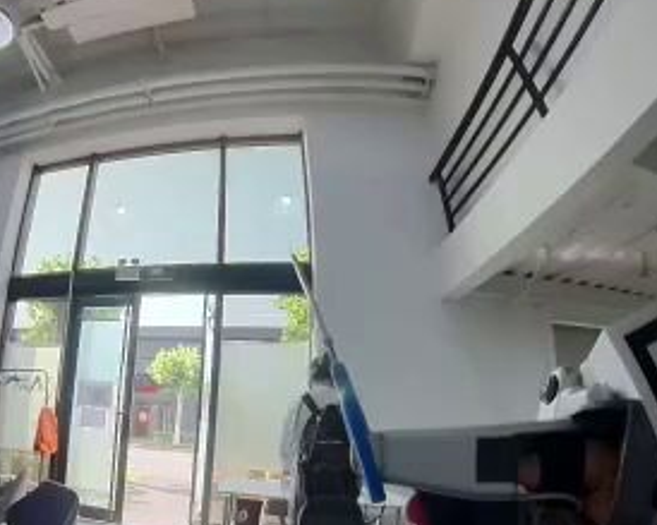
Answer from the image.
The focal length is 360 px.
Question: Depth estimate for pixel (37, 344), please.
A: 9.8 feet B: 17.0 feet
Answer: A

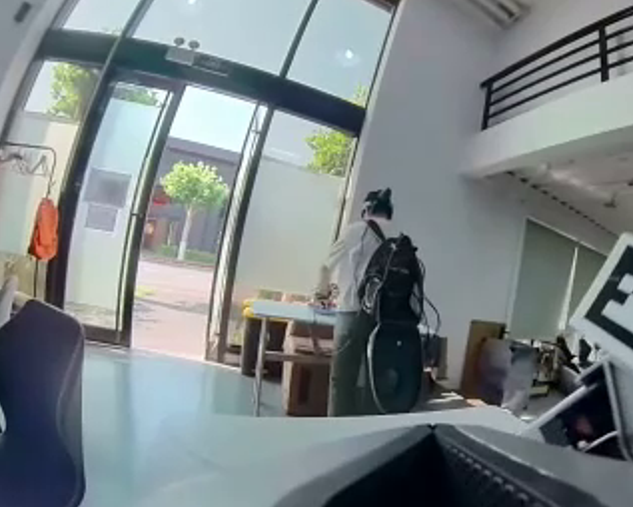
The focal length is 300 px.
Question: Depth estimate for pixel (448, 344), please.
A: 20.3 feet B: 10.2 feet
Answer: B

